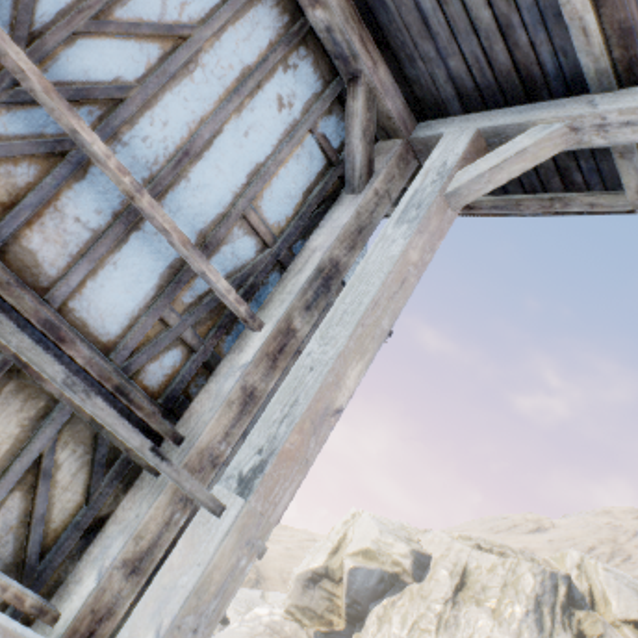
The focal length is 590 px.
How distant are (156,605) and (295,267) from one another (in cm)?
216

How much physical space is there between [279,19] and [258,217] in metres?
1.42

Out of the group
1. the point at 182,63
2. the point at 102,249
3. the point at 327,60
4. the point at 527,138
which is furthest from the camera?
the point at 327,60

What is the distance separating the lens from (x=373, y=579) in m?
37.9

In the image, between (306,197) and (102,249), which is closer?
(102,249)

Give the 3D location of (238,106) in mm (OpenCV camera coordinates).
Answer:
(-546, -1434, 3807)

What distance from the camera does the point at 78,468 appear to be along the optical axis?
334cm

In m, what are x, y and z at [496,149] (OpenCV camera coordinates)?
(1.13, -1.12, 3.88)

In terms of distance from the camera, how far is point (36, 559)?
3205 mm

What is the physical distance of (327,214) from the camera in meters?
4.33

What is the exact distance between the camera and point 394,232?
377 centimetres

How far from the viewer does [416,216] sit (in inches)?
148

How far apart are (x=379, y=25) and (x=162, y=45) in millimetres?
1568

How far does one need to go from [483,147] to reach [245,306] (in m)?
1.98

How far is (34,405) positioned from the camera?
311 centimetres

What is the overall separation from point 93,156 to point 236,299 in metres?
1.22

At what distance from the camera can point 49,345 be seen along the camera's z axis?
307 centimetres

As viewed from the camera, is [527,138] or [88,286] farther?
[527,138]

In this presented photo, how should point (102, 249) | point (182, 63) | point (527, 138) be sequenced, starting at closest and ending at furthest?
point (102, 249) < point (182, 63) < point (527, 138)

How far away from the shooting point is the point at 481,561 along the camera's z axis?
36850mm

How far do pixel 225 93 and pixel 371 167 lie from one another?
122 centimetres

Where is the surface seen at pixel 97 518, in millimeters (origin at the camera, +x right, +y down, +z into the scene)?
(-1296, 1136, 3471)
